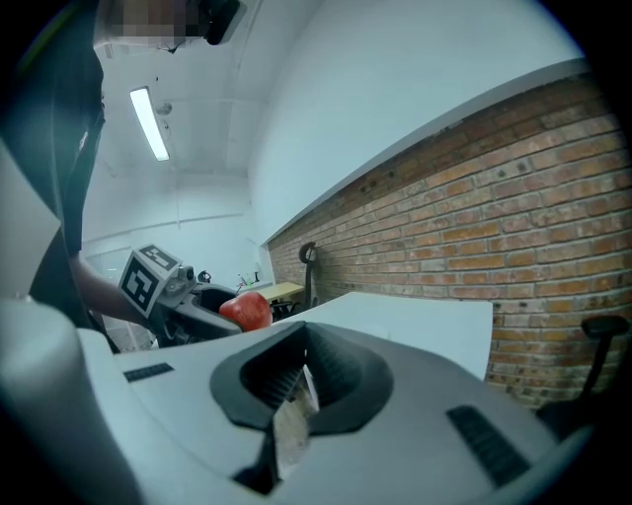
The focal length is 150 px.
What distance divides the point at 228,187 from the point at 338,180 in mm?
2617

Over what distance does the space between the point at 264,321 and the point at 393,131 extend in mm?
721

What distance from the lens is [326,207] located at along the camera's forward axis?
1.081m

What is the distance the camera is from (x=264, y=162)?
1.737m

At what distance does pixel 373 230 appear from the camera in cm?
77.6

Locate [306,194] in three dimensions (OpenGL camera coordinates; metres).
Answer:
(-0.051, 0.410, -1.038)

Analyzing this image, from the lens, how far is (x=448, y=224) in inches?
18.07

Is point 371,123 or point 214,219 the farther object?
point 214,219

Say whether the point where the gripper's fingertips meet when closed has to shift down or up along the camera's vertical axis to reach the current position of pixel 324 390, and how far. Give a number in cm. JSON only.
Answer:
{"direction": "down", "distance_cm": 4.0}

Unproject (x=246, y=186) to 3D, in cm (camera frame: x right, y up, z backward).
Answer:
(-132.5, 127.5, -266.4)

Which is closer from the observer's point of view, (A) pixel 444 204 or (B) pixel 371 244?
(A) pixel 444 204

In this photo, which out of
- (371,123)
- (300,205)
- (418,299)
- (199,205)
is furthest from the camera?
(199,205)

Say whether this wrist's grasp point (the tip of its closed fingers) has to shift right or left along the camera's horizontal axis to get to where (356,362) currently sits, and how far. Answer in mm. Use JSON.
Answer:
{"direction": "right", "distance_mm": 28}

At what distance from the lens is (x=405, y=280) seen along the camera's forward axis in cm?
65.7

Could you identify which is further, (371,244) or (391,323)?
(371,244)

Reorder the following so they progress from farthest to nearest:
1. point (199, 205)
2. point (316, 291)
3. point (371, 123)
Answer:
point (199, 205)
point (316, 291)
point (371, 123)

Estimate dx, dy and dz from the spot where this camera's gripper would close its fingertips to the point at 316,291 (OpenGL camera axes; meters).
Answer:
(0.033, -0.328, -1.281)

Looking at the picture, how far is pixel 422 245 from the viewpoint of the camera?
56.8 cm

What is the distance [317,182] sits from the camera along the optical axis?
2.974 ft

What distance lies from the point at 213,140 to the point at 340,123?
237.1 centimetres

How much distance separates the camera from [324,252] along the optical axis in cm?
119.7

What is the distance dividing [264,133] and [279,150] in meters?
0.717

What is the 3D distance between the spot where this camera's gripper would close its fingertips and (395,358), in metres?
0.067

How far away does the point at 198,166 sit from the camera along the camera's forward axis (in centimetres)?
217.9

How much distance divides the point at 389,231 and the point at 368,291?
1.271ft

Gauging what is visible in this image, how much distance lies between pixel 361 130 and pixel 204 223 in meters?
2.686

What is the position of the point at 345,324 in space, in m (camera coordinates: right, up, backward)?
(0.130, -0.305, -0.573)
